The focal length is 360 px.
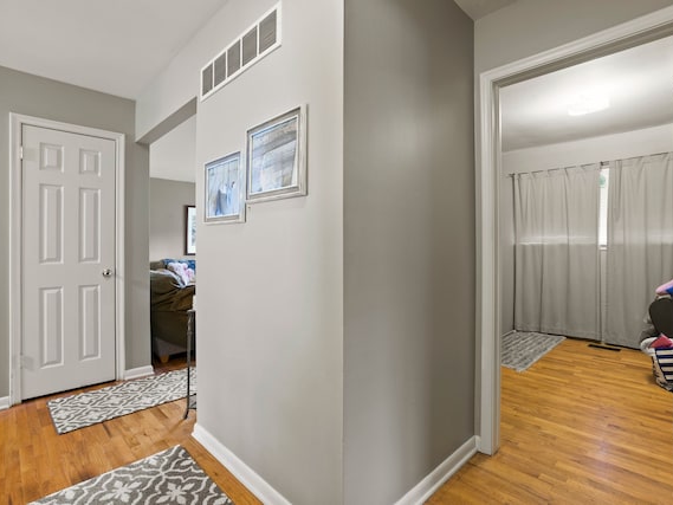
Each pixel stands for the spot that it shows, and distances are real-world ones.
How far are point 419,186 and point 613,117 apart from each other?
349cm

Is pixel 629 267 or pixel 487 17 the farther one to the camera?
pixel 629 267

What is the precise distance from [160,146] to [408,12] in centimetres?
390

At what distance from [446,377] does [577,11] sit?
6.15 ft

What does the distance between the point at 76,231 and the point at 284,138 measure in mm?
2406

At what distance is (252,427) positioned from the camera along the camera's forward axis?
1.75 m

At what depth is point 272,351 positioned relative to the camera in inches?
63.9

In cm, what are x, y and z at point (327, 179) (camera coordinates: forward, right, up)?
(137, -4, 28)

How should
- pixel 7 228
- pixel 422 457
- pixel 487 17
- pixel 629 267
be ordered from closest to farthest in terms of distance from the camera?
pixel 422 457, pixel 487 17, pixel 7 228, pixel 629 267

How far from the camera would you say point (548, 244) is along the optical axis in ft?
16.0

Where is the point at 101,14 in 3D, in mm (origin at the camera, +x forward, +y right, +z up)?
(2061, -1380, 1393)

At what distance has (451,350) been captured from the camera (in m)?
1.88

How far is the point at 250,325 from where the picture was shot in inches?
69.4

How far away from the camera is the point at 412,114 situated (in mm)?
1627

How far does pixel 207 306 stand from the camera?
6.95ft

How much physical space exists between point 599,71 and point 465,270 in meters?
2.17

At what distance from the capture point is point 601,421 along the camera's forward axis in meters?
2.44

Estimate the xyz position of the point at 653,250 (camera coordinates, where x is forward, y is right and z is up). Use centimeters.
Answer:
(411, 360, 3)

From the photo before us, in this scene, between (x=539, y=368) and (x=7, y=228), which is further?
(x=539, y=368)

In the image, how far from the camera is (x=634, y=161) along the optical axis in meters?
4.23

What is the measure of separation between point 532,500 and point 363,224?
151 centimetres

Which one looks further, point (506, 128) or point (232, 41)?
point (506, 128)

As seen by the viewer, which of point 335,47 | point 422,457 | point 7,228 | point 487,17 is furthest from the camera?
point 7,228
